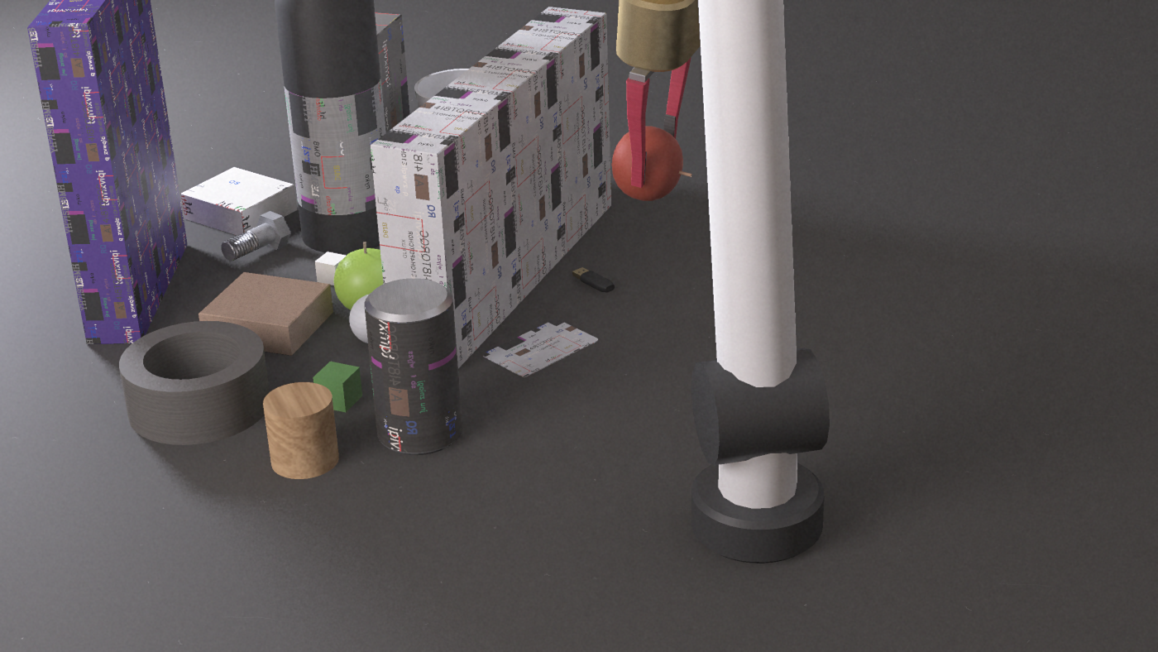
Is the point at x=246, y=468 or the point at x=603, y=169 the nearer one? the point at x=246, y=468
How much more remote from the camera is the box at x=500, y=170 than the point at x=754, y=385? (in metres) roughly 0.30 metres
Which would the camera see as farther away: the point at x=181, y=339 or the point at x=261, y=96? the point at x=261, y=96
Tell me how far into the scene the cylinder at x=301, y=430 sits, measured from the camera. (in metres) roughly 1.34 metres
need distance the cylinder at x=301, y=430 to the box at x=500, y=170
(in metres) roughly 0.30 metres
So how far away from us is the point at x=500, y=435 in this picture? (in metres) roughly 1.40 metres
